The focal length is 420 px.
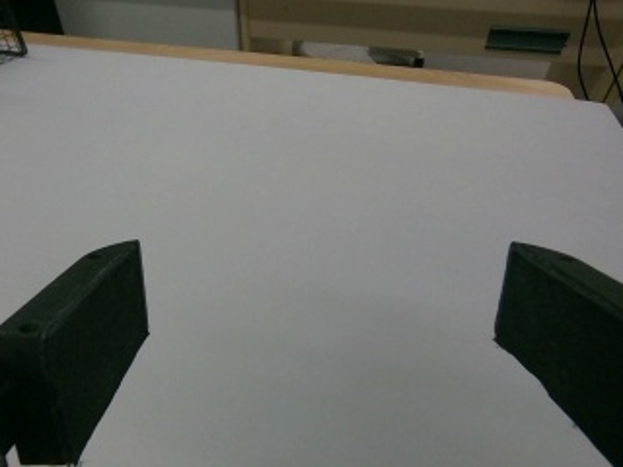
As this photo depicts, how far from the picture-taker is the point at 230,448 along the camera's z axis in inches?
5.82

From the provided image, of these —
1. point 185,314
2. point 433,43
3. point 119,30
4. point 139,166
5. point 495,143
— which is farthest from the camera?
point 119,30

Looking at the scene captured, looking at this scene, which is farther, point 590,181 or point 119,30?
point 119,30

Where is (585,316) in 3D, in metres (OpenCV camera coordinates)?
(0.046, 0.014, 0.074)

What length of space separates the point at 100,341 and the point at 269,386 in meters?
0.105

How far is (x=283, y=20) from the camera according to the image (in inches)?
53.15

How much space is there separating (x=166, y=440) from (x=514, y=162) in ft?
0.906

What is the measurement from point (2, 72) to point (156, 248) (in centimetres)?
35.5

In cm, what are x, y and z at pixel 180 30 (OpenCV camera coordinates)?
(-45.4, -70.2, 142.6)

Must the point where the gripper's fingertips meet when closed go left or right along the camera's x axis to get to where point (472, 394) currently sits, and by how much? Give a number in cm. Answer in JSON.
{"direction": "right", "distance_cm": 6.1}

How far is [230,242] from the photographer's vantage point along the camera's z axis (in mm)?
230

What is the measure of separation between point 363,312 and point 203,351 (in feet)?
0.242

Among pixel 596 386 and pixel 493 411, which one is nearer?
pixel 596 386

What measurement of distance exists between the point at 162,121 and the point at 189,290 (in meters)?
0.192

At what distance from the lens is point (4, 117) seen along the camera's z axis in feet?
1.113

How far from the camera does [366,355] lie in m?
0.180

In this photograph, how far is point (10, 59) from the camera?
0.450 m

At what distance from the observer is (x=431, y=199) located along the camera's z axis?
10.48 inches

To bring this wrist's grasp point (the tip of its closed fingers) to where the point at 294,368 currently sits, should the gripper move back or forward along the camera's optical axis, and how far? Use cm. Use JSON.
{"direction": "forward", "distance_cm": 6.1}

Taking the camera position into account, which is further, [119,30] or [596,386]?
[119,30]

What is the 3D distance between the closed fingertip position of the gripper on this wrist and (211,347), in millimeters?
90

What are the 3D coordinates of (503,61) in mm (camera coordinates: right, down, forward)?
(589, -532, 1341)

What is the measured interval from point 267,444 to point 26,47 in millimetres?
524

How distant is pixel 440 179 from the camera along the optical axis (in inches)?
11.14

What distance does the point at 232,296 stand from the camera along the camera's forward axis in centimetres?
20.1

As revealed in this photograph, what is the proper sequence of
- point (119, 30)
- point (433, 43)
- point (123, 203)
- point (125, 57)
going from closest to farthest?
point (123, 203) < point (125, 57) < point (433, 43) < point (119, 30)

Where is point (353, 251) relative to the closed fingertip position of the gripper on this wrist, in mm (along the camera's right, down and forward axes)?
(21, 3, 115)
